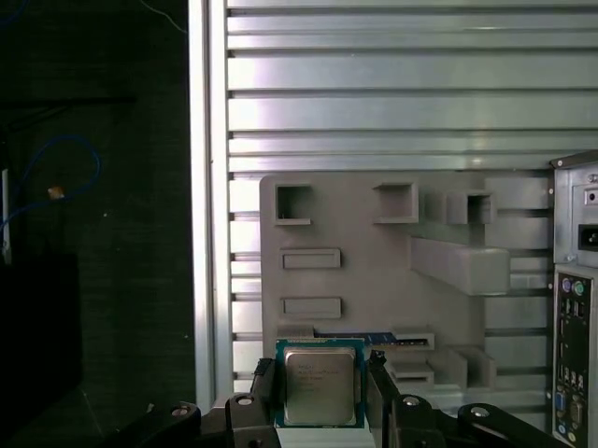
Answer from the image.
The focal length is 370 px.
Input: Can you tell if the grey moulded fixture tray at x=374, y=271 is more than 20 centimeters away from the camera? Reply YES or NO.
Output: YES
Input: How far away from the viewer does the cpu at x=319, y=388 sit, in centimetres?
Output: 15.2 centimeters
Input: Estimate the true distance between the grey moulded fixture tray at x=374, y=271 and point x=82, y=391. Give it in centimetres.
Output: 129.8 centimeters
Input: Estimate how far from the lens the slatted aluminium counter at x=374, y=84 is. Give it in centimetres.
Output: 36.2 centimeters
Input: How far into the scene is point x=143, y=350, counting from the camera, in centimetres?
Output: 123.2 centimeters
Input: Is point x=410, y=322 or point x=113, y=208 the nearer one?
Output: Point x=410, y=322
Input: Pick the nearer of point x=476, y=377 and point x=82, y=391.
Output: Point x=476, y=377
